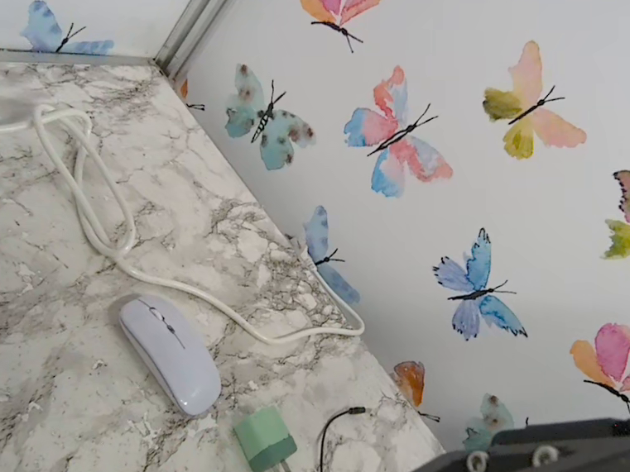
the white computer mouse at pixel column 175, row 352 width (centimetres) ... 5.3
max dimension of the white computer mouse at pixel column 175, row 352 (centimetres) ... 11.3
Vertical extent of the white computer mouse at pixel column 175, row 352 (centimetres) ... 2.7
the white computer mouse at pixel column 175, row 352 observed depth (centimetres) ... 48.0
